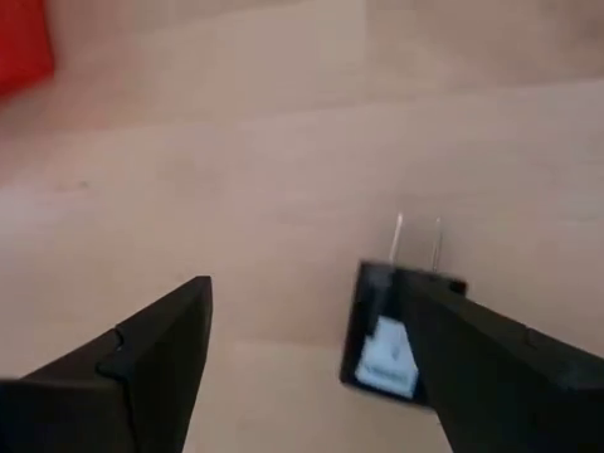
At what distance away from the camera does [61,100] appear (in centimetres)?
19.9

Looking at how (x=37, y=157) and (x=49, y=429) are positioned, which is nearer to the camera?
(x=49, y=429)

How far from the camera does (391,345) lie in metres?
0.117

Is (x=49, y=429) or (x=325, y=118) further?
(x=325, y=118)

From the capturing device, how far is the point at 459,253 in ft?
0.482

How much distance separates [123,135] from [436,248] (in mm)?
146

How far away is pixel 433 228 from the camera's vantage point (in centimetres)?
15.0

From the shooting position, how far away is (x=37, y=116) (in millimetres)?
202

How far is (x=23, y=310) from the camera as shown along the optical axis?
0.639 ft

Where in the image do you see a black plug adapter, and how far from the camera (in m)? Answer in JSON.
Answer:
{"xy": [391, 339], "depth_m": 0.117}

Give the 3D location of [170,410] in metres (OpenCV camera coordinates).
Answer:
(-0.024, 0.034, 0.074)

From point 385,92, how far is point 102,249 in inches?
5.60

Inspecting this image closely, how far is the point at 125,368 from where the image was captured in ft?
0.192

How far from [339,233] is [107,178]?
4.46 inches

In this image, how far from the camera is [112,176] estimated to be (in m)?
0.187

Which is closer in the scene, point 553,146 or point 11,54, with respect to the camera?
point 553,146

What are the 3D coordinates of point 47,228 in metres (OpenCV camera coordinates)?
(-0.127, 0.001, 0.195)

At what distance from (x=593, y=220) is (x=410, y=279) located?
7.6 cm
